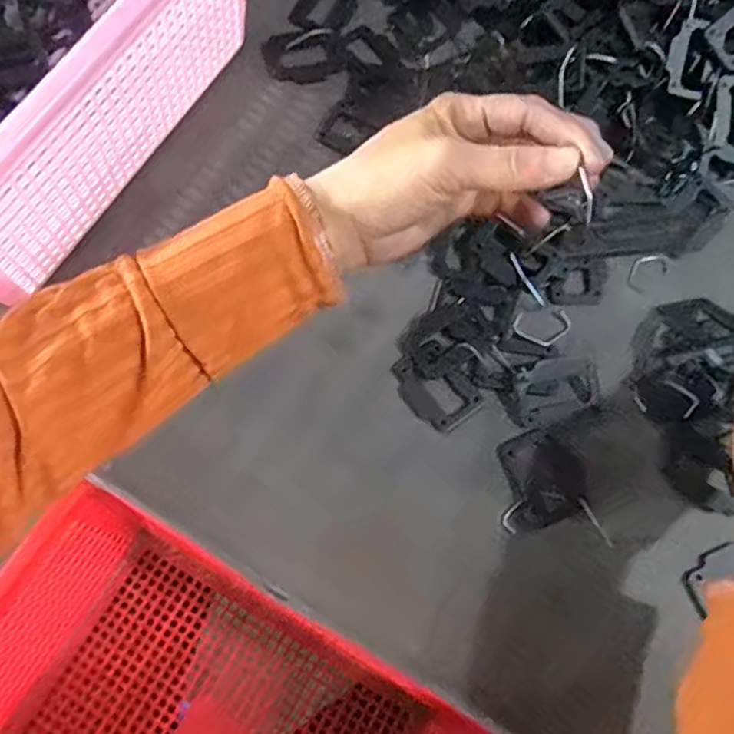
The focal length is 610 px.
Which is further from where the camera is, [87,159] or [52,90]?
[87,159]

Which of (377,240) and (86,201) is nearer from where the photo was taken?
(377,240)

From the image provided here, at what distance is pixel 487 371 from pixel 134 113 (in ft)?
0.853

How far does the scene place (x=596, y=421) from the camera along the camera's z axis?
365 millimetres

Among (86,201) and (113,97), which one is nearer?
(113,97)

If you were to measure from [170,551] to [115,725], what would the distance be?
0.120m

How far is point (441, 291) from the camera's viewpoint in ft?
1.278

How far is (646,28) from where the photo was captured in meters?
0.429

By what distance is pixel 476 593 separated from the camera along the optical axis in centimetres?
33.9

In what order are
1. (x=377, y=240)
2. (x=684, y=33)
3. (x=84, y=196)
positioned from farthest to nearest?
1. (x=684, y=33)
2. (x=84, y=196)
3. (x=377, y=240)

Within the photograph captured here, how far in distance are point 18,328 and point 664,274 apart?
0.372 meters

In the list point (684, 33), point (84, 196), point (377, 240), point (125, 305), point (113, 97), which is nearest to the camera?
point (125, 305)

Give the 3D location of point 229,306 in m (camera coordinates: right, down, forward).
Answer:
(-0.061, -0.027, 0.270)

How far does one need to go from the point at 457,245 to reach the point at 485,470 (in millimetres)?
146

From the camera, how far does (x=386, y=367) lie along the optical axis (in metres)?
0.372

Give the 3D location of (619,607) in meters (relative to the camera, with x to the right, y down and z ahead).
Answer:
(0.140, 0.134, 0.340)

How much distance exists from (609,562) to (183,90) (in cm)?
39.3

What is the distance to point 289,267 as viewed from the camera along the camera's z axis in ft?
0.905

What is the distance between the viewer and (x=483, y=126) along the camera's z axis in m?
0.280

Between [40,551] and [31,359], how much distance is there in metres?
0.174

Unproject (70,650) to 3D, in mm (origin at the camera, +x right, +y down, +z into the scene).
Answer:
(-212, 203, 437)

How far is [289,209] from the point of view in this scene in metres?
0.272

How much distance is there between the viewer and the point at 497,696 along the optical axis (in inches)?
12.88
